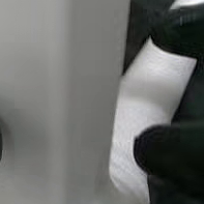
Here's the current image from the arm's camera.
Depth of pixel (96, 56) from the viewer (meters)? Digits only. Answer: 0.089
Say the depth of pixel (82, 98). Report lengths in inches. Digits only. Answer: 3.6
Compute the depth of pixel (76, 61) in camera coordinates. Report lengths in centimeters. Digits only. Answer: 8.1
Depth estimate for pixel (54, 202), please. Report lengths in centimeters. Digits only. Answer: 10.5
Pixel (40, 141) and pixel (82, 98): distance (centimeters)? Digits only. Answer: 1.3
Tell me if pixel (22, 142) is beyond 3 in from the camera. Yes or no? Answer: Yes.
